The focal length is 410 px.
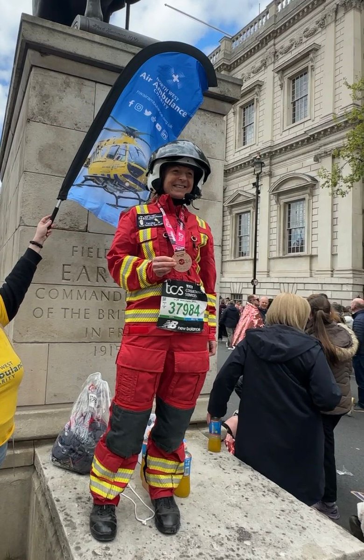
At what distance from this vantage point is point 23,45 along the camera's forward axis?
11.0ft

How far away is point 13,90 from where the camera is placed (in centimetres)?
426

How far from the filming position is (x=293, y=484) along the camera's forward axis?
3037 mm

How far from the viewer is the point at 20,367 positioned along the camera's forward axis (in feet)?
6.66

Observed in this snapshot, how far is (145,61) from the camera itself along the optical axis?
311 cm

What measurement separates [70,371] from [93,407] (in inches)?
19.6

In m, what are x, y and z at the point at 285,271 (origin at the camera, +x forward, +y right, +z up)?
(24.33, 6.15, 0.48)

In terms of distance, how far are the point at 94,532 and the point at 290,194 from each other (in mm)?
24602

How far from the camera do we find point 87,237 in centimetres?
353

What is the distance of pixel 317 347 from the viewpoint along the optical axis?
9.84ft

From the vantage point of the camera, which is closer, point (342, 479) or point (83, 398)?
point (83, 398)

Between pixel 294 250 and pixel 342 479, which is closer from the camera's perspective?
pixel 342 479

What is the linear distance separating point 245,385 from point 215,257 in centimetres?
135

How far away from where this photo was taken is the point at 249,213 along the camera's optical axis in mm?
27891

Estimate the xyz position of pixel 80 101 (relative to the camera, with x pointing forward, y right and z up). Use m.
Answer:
(3.57, -0.89, 1.55)

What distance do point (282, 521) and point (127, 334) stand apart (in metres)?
1.48

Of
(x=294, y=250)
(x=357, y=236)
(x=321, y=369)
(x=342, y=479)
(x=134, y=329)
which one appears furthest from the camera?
(x=294, y=250)

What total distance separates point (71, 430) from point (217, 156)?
2880 mm

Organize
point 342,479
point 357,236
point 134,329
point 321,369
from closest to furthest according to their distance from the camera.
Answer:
point 134,329 < point 321,369 < point 342,479 < point 357,236

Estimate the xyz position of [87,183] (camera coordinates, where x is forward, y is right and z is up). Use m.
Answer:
(3.20, -0.74, 0.75)

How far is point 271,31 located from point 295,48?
2.28 metres

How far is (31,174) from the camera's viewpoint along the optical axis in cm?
338

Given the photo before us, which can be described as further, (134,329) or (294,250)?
(294,250)
